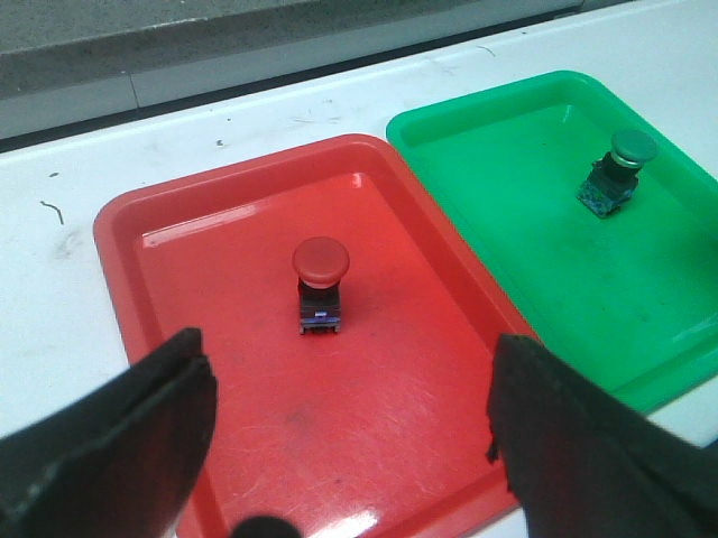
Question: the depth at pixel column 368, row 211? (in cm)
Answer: That's 49.1 centimeters.

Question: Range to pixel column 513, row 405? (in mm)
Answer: Pixel column 513, row 405 sits about 102 millimeters away.

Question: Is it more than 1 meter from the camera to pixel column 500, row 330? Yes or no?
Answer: No

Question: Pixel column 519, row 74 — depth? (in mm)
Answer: 640 millimeters or so.

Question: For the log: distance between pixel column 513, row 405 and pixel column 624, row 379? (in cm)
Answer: roughly 35.5 centimeters

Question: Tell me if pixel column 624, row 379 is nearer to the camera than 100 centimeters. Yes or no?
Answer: Yes

